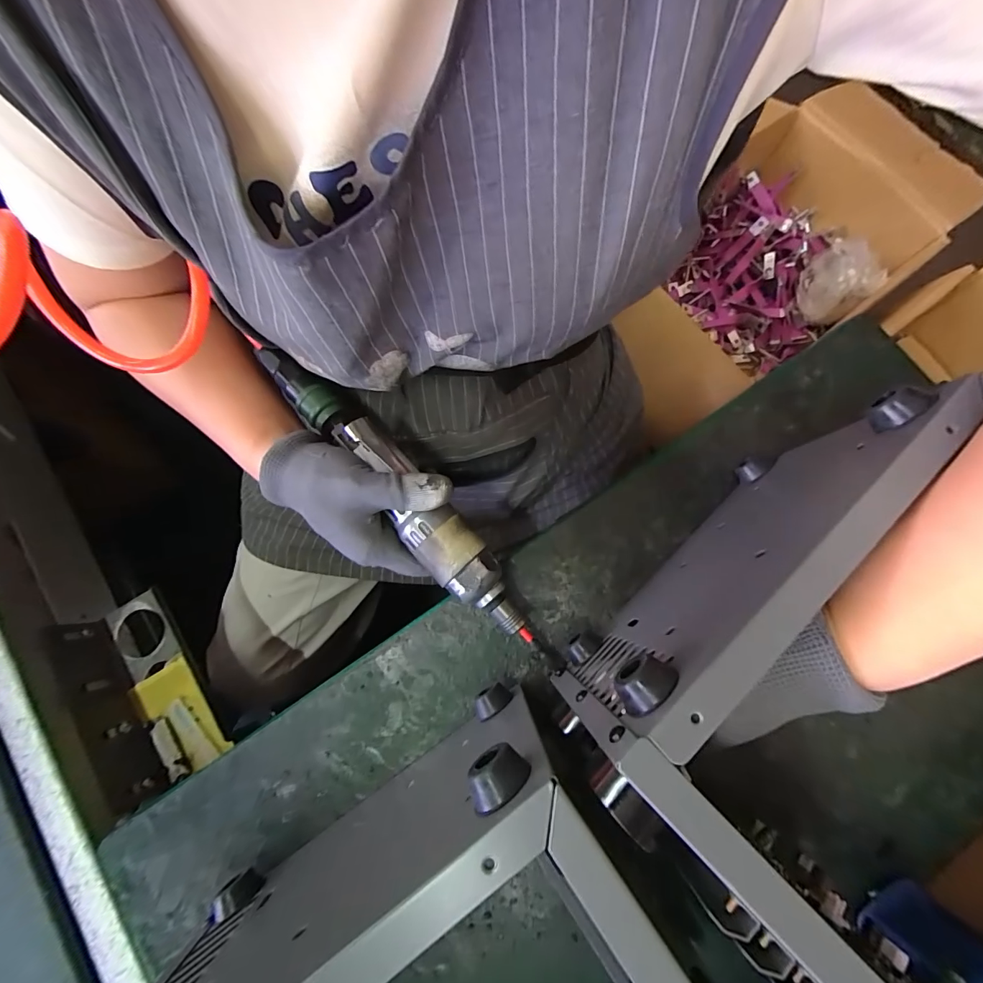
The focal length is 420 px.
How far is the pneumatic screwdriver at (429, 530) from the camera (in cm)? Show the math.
Edge pixels: (273, 350), (557, 671)
Physical size across the view ≈ 30.0 cm
Size in pixels = √((557 - 273)² + (671 - 350)²) = 429 px
Distance from the camera = focal length × physical size / size in pixels = 420 × 30.0 / 429 = 29.4 cm
